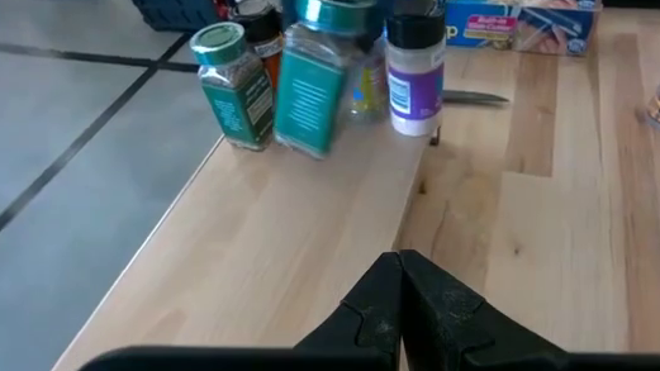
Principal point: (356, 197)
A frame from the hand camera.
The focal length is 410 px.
If the camera's axes are x right, y down, z forward, what are the coordinates of the purple label relative to the camera, in mm?
Answer:
(47, -98, 321)
Using a camera-centered coordinate system with x right, y down, z forward, where is the green jar, in mm?
Answer:
(-99, -89, 330)
